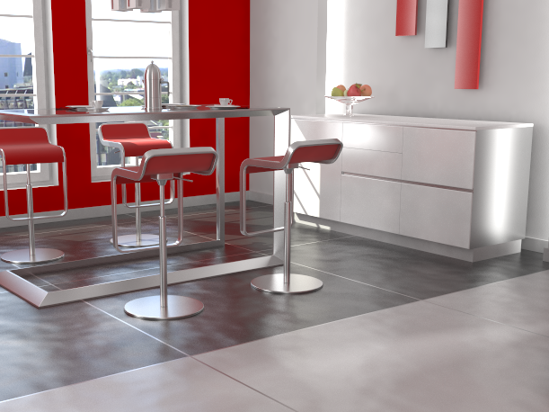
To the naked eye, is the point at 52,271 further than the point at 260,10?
No

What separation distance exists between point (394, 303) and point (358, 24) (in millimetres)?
3192

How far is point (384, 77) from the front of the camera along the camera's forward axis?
260 inches

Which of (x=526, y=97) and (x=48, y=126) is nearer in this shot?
(x=526, y=97)

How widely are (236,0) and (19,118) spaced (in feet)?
12.3

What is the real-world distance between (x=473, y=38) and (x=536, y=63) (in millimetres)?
524

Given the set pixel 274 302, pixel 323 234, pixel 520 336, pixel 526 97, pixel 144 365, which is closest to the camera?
pixel 144 365

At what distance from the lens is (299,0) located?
6993 millimetres

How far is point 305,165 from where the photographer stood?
21.1 ft

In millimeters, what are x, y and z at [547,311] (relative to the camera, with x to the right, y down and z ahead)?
(1411, 548, 4192)

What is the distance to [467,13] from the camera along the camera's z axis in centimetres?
583

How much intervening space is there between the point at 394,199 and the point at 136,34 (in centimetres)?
281

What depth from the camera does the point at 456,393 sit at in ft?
10.1

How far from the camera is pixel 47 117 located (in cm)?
400

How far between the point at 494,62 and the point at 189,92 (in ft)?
9.04

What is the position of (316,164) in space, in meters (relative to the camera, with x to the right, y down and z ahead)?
(0.33, -0.33, 6.31)

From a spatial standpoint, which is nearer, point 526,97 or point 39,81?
point 526,97

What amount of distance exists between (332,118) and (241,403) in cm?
351

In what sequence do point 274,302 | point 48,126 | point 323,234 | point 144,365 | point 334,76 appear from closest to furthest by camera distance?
point 144,365, point 274,302, point 323,234, point 48,126, point 334,76

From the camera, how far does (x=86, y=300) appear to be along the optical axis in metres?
4.28

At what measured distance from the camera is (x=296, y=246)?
5.72 meters

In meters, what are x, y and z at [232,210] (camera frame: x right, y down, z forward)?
(-0.38, 0.04, 7.22)

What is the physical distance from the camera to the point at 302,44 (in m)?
7.02
